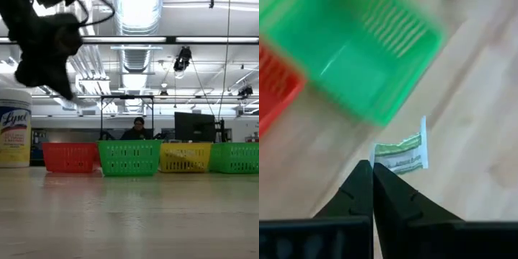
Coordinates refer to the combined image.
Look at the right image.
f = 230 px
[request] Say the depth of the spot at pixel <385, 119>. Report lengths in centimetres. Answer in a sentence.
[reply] Along the camera's viewing axis, the spot at pixel <385, 119> is 19.1 cm out.
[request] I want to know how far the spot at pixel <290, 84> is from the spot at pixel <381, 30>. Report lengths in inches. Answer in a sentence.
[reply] The direct distance between the spot at pixel <290, 84> and the spot at pixel <381, 30> works out to 4.8 in.
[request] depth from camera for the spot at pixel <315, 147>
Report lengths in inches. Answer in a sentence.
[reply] Along the camera's viewing axis, the spot at pixel <315, 147> is 8.6 in out.
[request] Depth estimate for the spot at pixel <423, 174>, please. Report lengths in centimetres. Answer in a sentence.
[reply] The z-distance from the camera to the spot at pixel <423, 174> is 26.2 cm.
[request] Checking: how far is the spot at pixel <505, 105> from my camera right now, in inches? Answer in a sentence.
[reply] From the viewpoint of this photo, the spot at pixel <505, 105> is 12.9 in away.
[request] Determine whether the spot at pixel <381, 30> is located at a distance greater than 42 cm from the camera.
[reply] no
